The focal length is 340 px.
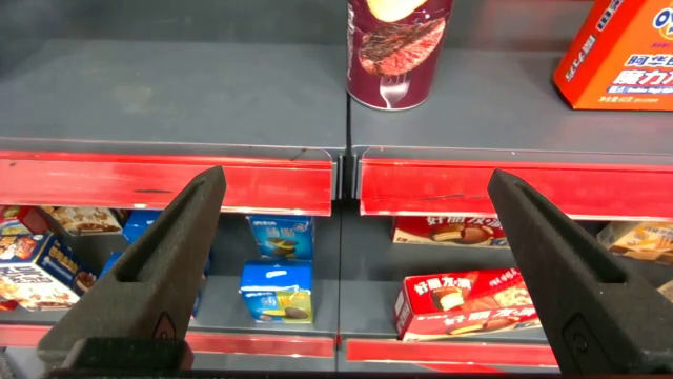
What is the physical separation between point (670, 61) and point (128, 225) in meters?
0.607

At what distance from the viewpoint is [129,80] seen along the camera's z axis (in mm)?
284

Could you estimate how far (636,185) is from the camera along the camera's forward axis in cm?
23.0

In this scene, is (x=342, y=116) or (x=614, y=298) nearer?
(x=614, y=298)

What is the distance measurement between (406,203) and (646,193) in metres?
0.163

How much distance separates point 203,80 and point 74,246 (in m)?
0.531

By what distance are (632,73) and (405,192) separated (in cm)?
16.9

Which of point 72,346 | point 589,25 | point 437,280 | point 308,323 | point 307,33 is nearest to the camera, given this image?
point 72,346

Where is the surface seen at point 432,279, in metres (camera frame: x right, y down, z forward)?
(0.131, 0.121, 0.455)

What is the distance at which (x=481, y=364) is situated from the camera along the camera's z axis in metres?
0.513

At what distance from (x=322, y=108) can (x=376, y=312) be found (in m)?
0.389

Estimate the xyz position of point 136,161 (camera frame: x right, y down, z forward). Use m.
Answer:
(-0.137, -0.019, 0.237)

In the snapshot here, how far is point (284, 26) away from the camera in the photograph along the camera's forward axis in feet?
1.091

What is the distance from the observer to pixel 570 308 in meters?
0.081

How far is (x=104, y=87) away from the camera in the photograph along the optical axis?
0.913ft

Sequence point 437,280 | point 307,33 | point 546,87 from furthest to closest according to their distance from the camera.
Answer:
1. point 437,280
2. point 307,33
3. point 546,87

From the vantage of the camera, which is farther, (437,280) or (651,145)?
(437,280)

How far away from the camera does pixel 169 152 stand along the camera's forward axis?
0.240 m

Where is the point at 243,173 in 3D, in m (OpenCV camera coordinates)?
(-0.063, -0.011, 0.238)

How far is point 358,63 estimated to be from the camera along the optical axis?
0.775 feet

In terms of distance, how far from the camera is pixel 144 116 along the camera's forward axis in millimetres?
256

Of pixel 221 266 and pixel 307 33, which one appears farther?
pixel 221 266

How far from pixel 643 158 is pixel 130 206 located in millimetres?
359
